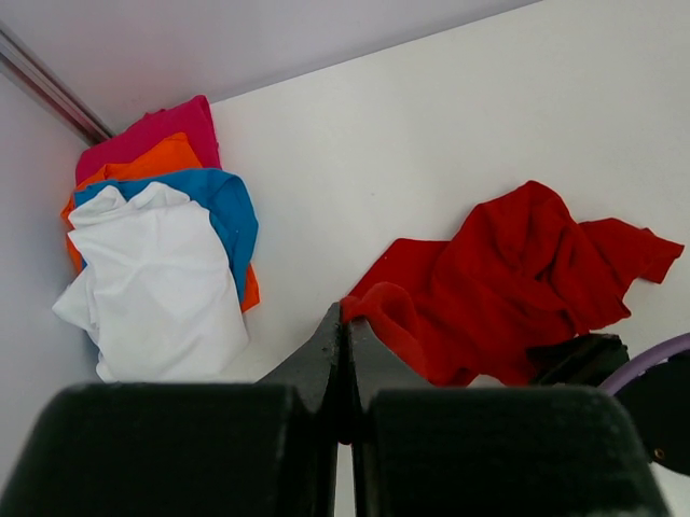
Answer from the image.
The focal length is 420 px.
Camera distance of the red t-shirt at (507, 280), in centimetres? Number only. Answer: 45.0
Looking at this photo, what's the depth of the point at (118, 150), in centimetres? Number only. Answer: 56.8
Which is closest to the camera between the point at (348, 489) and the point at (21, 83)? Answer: point at (348, 489)
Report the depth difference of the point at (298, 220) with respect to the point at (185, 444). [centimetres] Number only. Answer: 51.3
